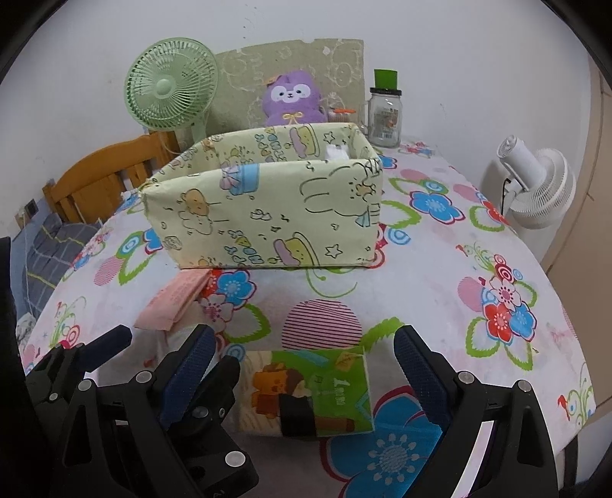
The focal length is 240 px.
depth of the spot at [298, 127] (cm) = 25
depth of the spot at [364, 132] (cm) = 56
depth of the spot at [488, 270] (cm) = 19
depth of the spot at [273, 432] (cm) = 10
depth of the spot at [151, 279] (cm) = 22
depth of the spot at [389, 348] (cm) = 15
